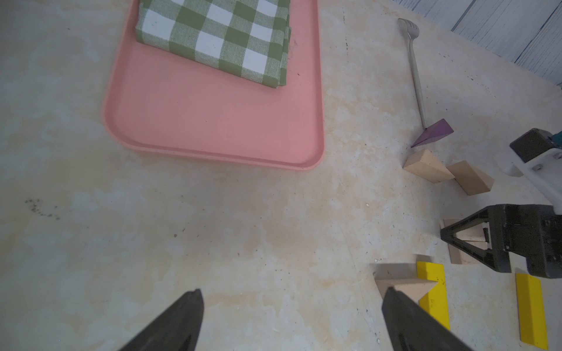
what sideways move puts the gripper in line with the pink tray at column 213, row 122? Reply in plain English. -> Approximately 76 millimetres to the left.
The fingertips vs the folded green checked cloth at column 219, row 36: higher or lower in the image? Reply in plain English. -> The fingertips are lower in the image.
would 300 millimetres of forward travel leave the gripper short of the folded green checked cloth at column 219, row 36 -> no
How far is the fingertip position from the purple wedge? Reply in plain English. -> The fingertips are 323 millimetres from the purple wedge.
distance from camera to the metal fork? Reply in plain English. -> Its depth is about 352 millimetres.
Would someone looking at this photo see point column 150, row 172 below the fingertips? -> No.
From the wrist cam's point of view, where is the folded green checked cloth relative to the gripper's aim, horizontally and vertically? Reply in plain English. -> Move 72 millimetres to the left and 123 millimetres up to align with the folded green checked cloth.
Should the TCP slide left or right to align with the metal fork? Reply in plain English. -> Right.
